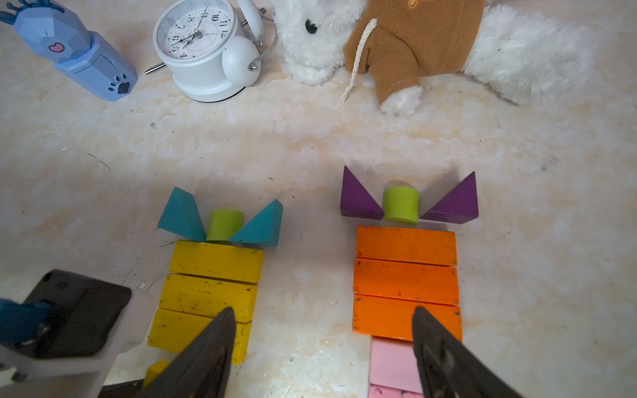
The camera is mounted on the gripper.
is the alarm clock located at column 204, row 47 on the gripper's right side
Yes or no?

No.

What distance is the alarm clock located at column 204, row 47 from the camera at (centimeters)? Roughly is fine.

26 cm.

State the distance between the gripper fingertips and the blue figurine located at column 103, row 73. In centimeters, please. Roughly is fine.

38 cm.

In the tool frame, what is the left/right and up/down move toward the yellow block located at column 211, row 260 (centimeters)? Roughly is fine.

11 cm left / 6 cm down.

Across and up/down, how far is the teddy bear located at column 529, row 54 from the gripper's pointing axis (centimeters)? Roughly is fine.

19 cm right / 11 cm up.

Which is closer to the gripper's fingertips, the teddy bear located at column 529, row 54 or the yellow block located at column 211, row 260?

The yellow block.

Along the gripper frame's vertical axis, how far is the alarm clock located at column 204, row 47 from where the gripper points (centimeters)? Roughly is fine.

12 cm up.

